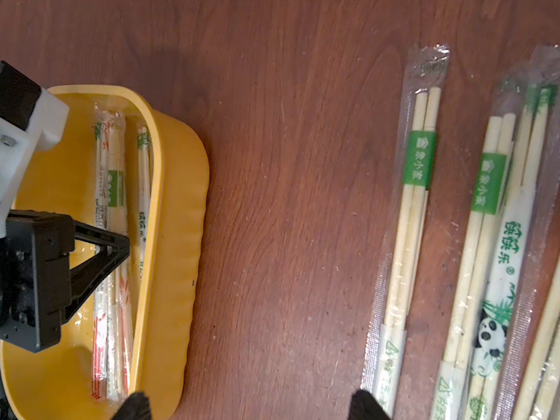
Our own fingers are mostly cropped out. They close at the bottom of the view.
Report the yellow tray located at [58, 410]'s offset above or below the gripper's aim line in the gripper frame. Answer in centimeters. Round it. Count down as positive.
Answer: 18
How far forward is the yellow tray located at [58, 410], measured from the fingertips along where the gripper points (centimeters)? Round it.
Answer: 14
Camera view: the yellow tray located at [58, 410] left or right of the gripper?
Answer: left
